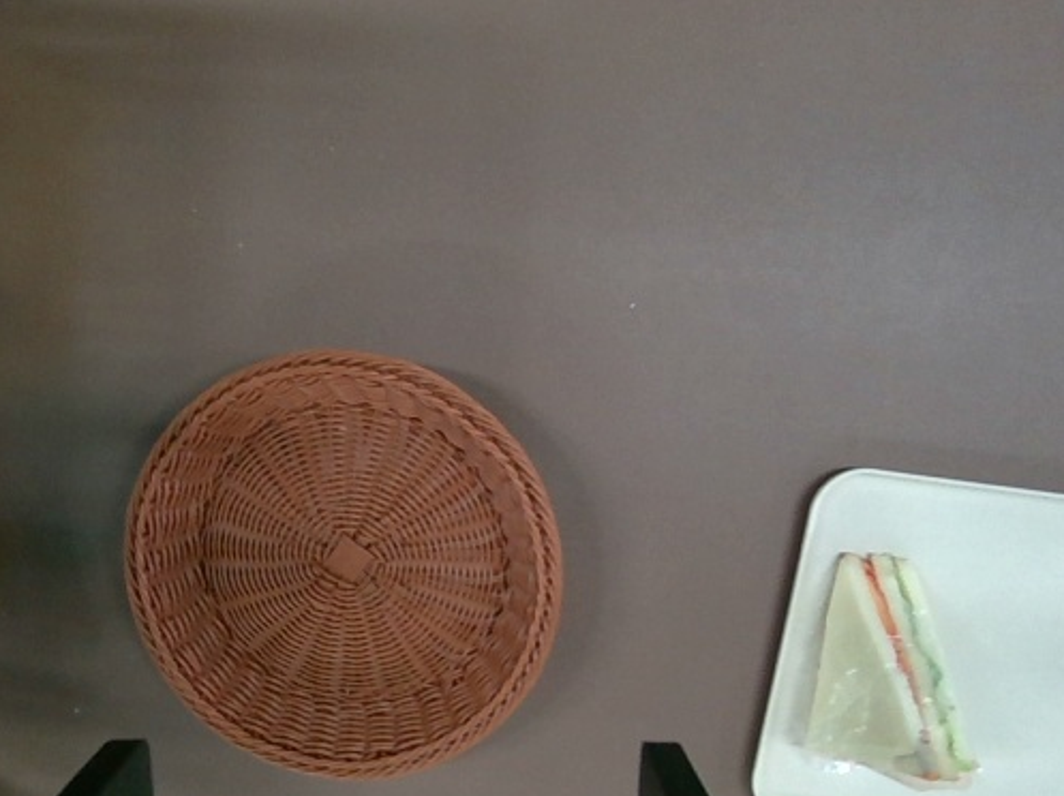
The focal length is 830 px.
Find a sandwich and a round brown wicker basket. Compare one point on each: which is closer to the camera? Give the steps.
Sandwich: pixel (883, 711), depth ≈ 51.8 cm
Round brown wicker basket: pixel (345, 561), depth ≈ 58.5 cm
Depths: 51.8 < 58.5
Closer to the camera: sandwich
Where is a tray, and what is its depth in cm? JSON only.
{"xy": [1030, 574], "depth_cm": 55.9}
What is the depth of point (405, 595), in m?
0.585
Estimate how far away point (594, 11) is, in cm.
51.4
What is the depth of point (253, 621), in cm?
60.3
